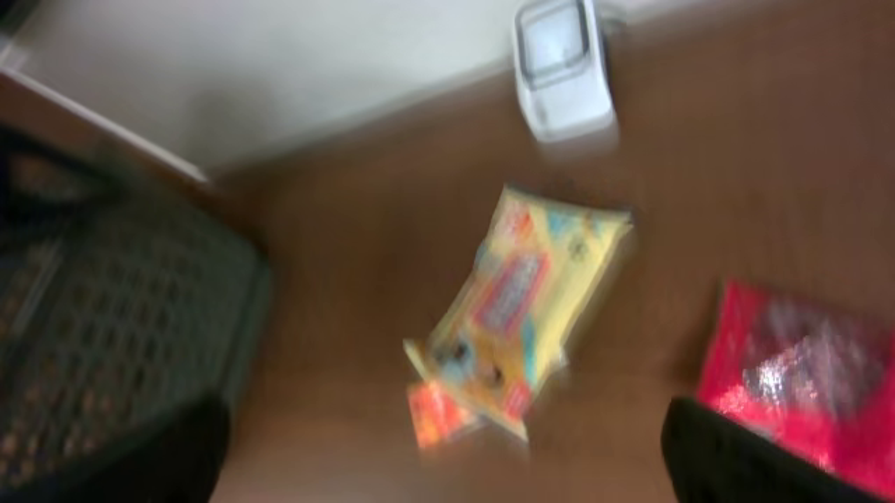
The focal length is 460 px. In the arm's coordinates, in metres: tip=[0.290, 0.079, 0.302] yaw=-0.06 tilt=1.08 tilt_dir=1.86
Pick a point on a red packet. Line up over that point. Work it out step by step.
Red packet: at (442, 418)
Going straight down, the gripper lands at: (683, 495)
Offset right in the image ≈ -0.194 m
Offset up in the image ≈ 0.071 m
Image right, in the arm's axes = (cos(yaw), sin(yaw)) = (cos(-0.06), sin(-0.06)) = (0.998, -0.060)
Image up, in the arm's axes = (-sin(yaw), cos(yaw)) = (0.060, 0.998)
Move = offset right * image right + offset up * image up = -0.194 * (0.998, -0.060) + 0.071 * (0.060, 0.998) = (-0.189, 0.082) m
Target = tip + move = (0.290, 0.079) + (-0.189, 0.082) = (0.101, 0.161) m
Distance to move = sqrt((-0.189)^2 + 0.082^2) = 0.206 m
Already lined up (within 0.02 m)? 0.206 >= 0.02, so no
